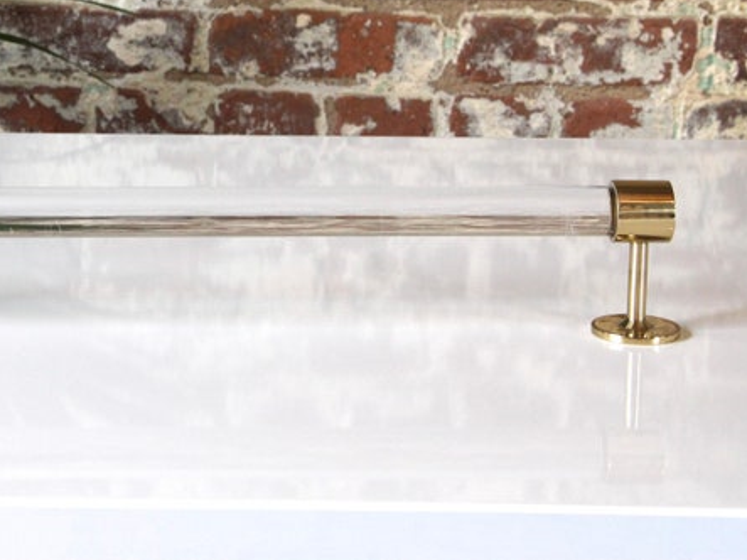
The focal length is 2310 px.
Estimate how far from the lens the clear acrylic rod near x=189, y=213 is.
[A] 73.0 cm
[B] 187.1 cm
[C] 116.9 cm
[D] 45.6 cm
Answer: [C]
Along the viewing direction, how far away is the brass base plate near x=636, y=334?
[A] 53.6 cm
[B] 116.3 cm
[C] 24.7 cm
Answer: [B]
Camera-to-surface at x=685, y=400 range?
[A] 52.5 cm
[B] 108.1 cm
[C] 75.3 cm
[D] 155.1 cm
Answer: [B]
